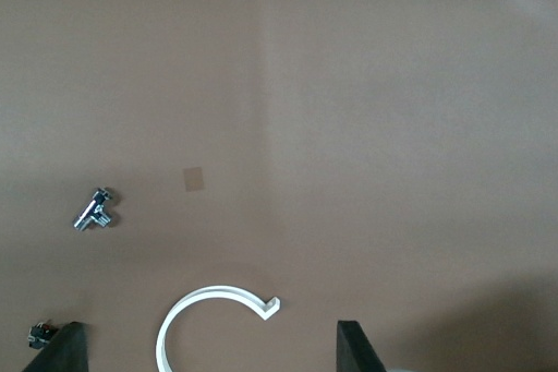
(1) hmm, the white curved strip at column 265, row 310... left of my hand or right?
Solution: right
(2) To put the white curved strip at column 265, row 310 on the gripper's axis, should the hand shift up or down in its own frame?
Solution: Down
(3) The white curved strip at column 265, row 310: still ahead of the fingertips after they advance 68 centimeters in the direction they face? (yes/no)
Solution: No
